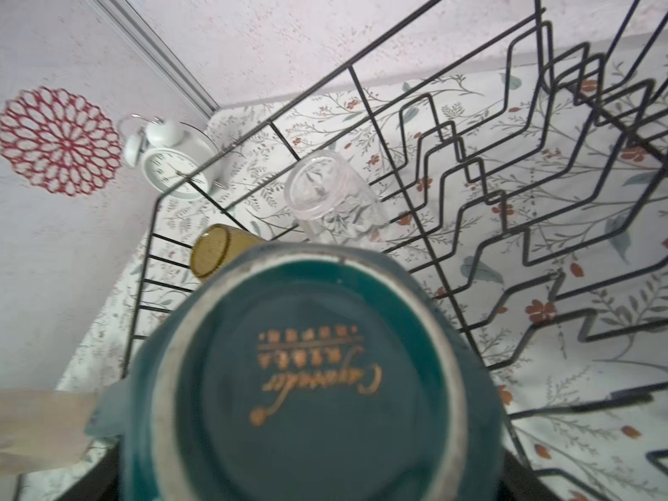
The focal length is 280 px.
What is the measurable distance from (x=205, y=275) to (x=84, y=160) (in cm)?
47.0

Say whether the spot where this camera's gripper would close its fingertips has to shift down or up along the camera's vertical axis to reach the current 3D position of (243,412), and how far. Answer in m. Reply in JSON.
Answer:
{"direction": "up", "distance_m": 0.020}

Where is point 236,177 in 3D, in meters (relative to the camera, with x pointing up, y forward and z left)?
(0.115, 0.457, 0.165)

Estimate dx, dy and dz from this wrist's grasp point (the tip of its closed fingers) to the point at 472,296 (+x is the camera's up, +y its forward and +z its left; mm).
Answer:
(16, 138, -117)

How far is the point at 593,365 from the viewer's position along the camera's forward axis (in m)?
0.191

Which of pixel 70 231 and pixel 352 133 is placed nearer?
pixel 352 133

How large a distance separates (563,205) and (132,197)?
0.690 metres

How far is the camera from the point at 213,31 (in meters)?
0.449

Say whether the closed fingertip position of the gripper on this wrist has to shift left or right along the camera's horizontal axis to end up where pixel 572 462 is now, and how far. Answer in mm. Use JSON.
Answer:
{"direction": "right", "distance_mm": 145}

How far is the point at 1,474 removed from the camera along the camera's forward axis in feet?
0.975

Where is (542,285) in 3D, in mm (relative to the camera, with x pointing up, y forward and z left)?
(-23, 217, -149)

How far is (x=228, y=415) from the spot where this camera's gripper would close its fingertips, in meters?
0.049

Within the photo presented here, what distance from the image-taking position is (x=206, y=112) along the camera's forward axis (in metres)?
0.630

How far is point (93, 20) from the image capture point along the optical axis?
0.450m

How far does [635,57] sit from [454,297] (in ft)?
0.790

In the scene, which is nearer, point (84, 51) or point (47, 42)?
point (47, 42)

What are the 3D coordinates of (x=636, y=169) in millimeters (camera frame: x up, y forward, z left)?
(55, 222, -215)

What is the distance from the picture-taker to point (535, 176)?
249mm

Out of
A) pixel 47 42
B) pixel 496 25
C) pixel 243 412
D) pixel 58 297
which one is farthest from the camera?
pixel 58 297

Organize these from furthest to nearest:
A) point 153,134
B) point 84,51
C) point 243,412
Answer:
1. point 84,51
2. point 153,134
3. point 243,412

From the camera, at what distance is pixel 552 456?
0.182 meters

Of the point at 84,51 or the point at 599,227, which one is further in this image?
the point at 84,51

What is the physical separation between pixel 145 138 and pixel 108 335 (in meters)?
0.315

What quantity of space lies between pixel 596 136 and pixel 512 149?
0.054 metres

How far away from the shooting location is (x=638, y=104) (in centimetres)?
23.9

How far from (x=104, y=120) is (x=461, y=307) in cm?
65.8

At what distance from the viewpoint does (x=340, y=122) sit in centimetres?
39.4
